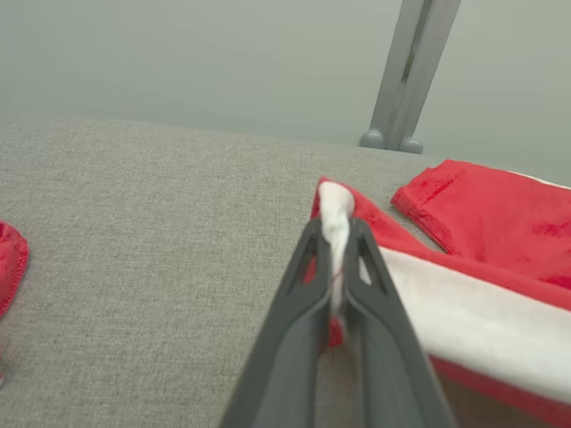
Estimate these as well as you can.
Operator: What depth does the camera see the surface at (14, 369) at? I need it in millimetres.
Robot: 189 millimetres.
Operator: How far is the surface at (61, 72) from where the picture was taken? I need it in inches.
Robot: 25.1 inches.
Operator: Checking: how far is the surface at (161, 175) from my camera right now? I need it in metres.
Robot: 0.309 metres.
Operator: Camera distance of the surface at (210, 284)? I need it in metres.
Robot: 0.233 metres.
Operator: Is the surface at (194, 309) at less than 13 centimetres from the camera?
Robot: No.
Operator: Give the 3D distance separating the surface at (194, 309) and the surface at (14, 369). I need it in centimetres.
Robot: 7.9 centimetres.
